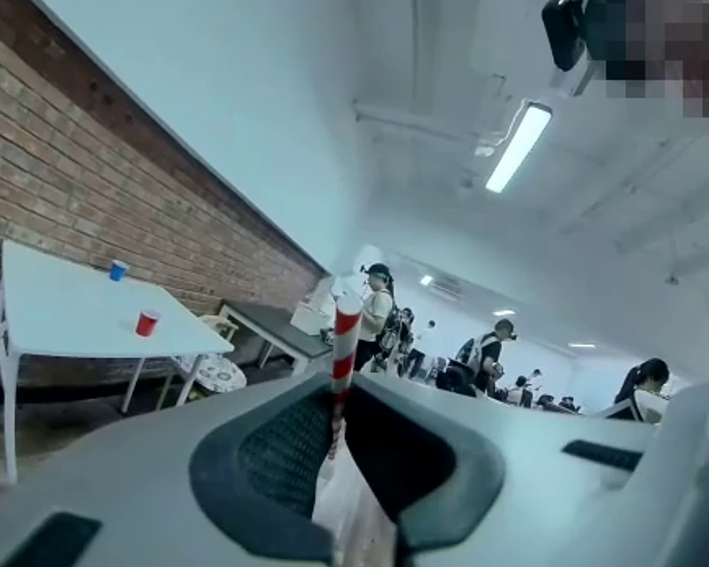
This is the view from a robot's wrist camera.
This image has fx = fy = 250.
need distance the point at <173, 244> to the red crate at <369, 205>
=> I'd need a view that shows the red crate, and this one doesn't.
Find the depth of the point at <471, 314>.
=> The camera is 15.2 ft from the point at <471, 314>.
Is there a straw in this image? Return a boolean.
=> True
